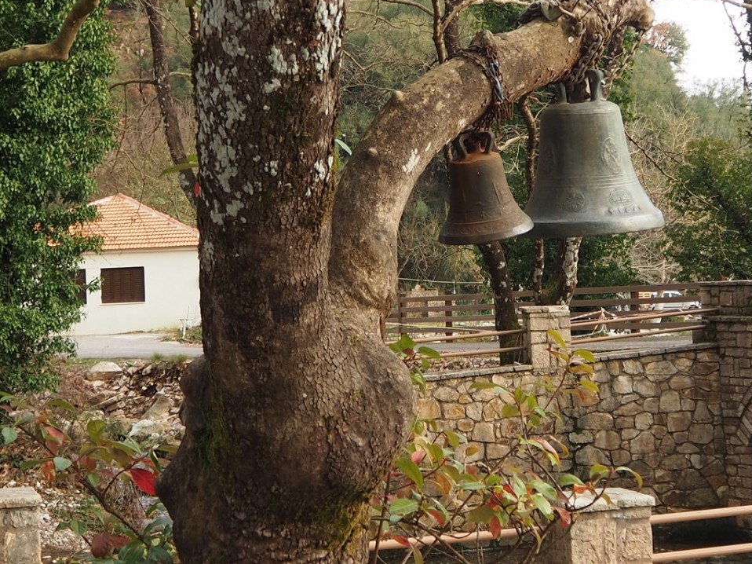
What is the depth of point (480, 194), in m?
3.26
